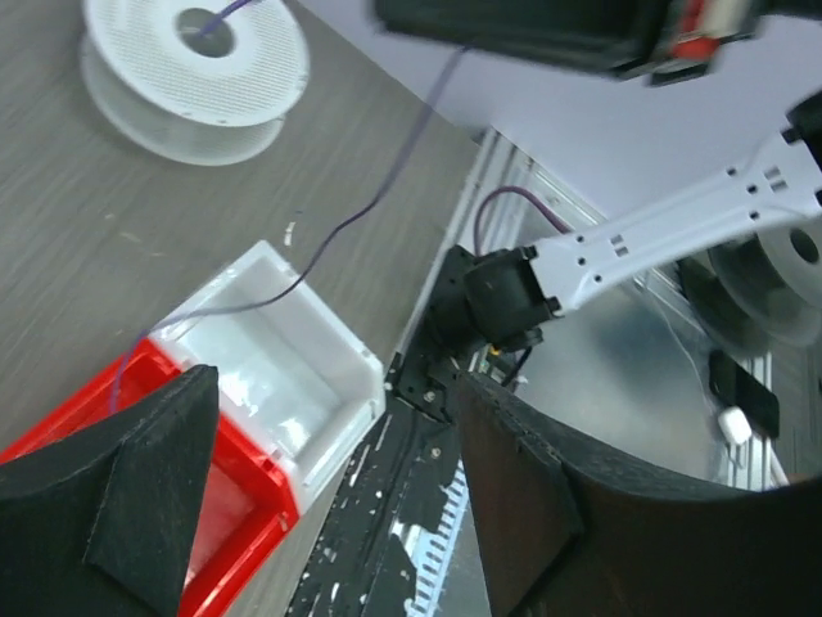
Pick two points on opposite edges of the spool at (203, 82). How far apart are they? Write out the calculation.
Physical size ≈ 20.3 cm
Edge pixels: (85, 82), (306, 82)
Apparent size = 306 − 85 = 221 px
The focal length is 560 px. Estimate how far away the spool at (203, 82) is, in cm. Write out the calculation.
Depth = focal length × physical size ÷ apparent size = 560 × 20.3 ÷ 221 = 51.4 cm
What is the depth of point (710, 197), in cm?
39.5
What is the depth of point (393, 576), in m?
0.481
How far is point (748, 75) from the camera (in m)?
0.574
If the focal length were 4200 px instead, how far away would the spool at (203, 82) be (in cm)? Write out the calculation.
Depth = focal length × physical size ÷ apparent size = 4200 × 20.3 ÷ 221 = 385.8 cm
